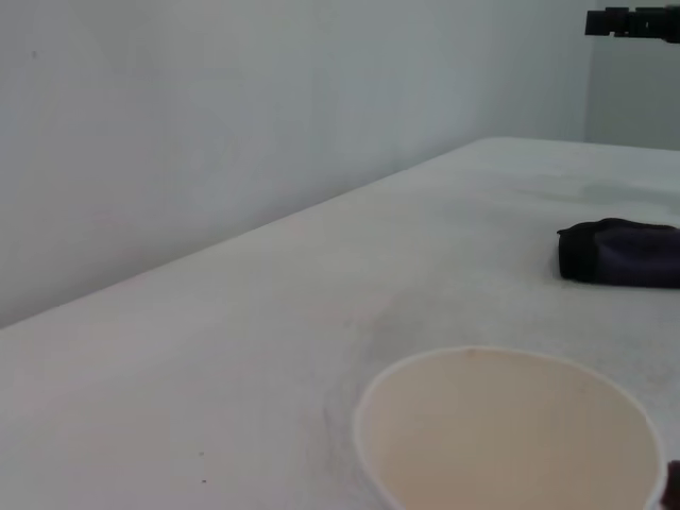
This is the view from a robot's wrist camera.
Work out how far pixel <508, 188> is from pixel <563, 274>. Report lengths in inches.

About 8.5in.

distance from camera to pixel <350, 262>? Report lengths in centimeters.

About 49.2cm.

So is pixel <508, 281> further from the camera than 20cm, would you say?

Yes.

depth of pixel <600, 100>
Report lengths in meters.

About 1.123m.

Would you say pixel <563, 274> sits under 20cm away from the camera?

No.

